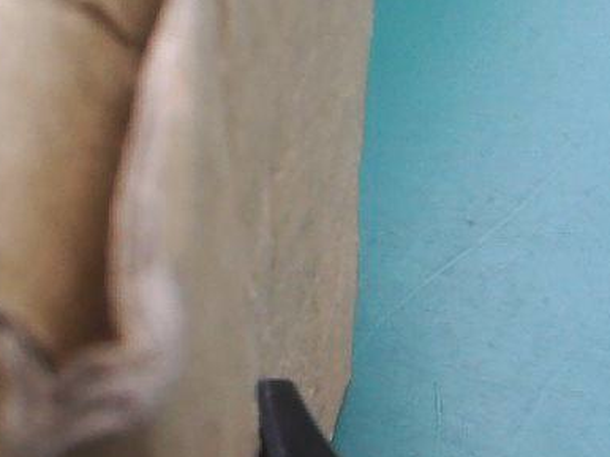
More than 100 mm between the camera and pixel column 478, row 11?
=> Yes
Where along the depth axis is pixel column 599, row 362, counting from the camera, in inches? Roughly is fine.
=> 9 in
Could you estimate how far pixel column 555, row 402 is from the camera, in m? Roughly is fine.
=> 0.22 m
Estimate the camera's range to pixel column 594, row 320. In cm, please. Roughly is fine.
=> 22 cm
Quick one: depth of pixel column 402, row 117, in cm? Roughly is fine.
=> 26 cm
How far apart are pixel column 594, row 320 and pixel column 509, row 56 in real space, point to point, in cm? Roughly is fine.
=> 9 cm
